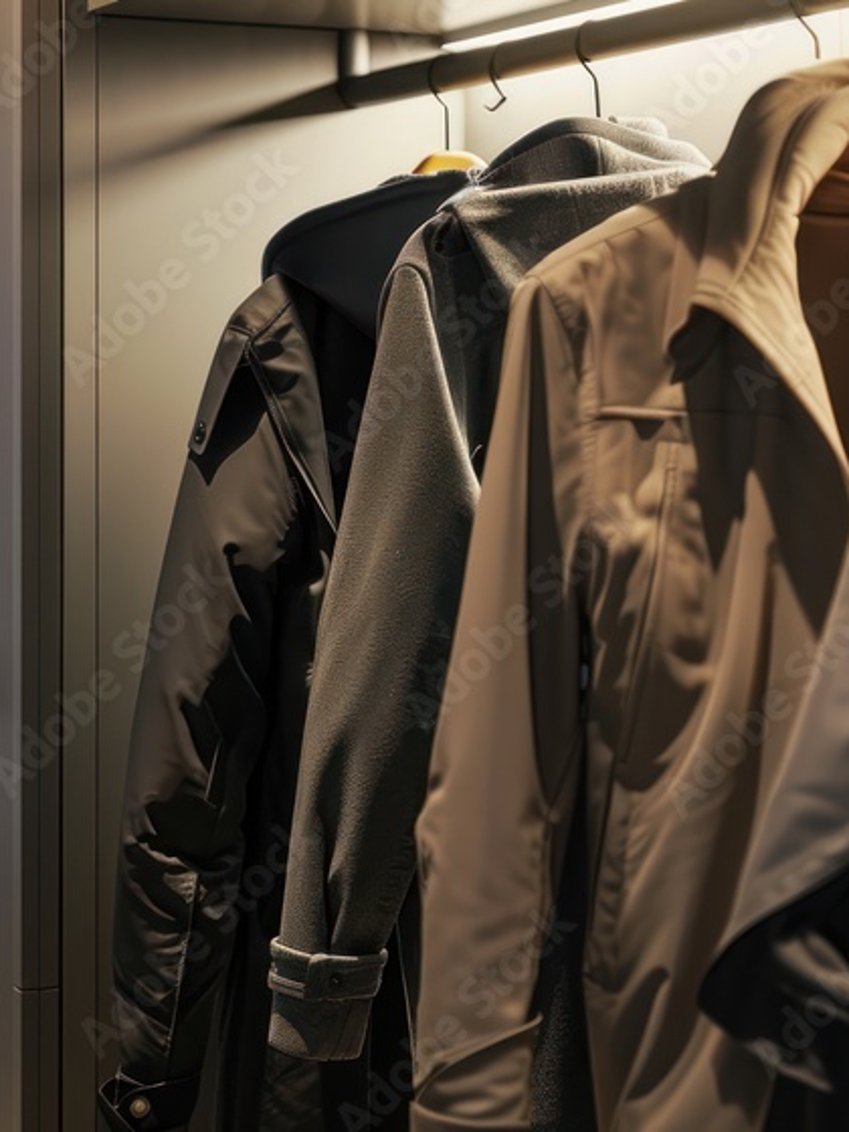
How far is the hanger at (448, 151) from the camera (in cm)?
174.7
